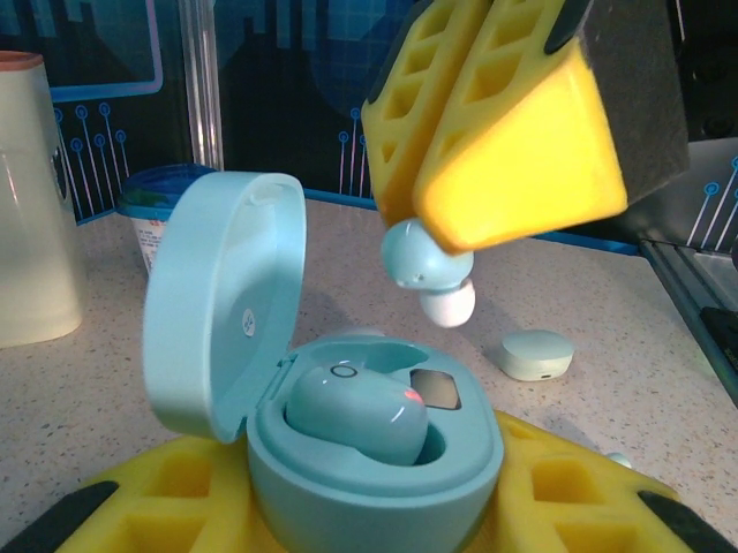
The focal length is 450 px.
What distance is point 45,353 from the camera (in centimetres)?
34.2

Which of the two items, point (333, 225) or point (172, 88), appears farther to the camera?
point (172, 88)

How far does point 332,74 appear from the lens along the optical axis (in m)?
0.700

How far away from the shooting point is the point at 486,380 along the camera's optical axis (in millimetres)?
350

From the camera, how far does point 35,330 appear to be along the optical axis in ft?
1.140

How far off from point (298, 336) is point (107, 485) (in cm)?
32.5

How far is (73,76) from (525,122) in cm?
66.8

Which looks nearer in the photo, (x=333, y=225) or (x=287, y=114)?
(x=333, y=225)

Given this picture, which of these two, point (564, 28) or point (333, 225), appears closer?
point (564, 28)

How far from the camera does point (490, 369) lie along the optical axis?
1.189 ft

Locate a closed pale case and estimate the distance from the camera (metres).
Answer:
(539, 354), 0.343 metres

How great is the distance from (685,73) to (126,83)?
712 millimetres

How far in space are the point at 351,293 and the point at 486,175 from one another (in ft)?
1.251

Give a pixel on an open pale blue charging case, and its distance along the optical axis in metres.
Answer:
(369, 461), 0.056 metres

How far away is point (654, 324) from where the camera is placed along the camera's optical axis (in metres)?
0.444

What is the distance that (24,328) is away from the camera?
34.3cm

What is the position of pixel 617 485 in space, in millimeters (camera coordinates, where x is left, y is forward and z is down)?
(-34, 61, 29)

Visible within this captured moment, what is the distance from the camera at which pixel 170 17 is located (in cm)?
68.4

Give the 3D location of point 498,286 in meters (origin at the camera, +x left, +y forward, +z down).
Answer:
(-0.143, 0.495, 0.012)
